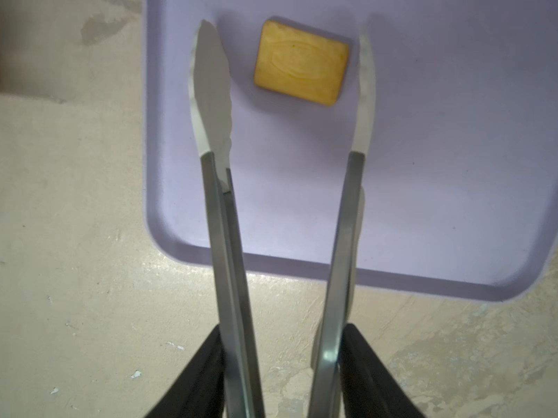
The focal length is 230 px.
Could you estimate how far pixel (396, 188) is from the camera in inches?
Approximately 7.1 inches.

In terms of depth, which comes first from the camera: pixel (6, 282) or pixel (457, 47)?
It's pixel (457, 47).

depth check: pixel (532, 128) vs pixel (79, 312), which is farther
Pixel (79, 312) lies farther out.

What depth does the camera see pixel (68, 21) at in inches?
6.2 inches.

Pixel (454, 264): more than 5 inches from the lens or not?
Yep

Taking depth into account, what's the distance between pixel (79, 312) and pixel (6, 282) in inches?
Around 2.4 inches.

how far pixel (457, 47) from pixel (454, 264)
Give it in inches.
It's about 6.1 inches.

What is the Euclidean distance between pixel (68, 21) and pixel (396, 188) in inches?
The distance is about 9.9 inches.

